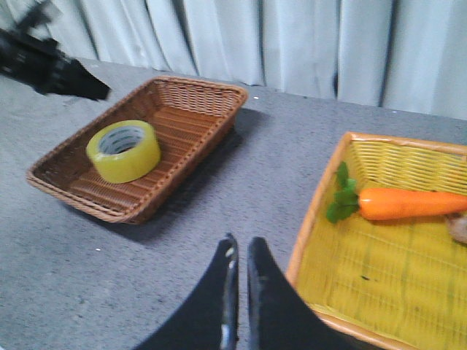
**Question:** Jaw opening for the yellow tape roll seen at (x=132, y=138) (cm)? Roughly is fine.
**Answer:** 10 cm

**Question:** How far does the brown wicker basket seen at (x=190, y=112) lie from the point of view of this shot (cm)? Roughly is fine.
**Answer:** 72 cm

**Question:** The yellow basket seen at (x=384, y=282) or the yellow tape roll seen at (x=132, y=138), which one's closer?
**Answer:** The yellow basket

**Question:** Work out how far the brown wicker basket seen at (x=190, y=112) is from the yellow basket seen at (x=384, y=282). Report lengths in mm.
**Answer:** 474 mm

